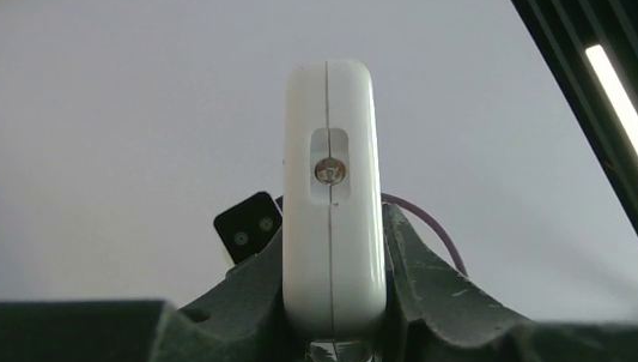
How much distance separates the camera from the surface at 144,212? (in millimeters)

790

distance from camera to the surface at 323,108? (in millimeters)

97

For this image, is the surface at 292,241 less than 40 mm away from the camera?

no

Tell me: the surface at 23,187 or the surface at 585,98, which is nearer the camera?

surface at 23,187

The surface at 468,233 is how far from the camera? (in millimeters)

870

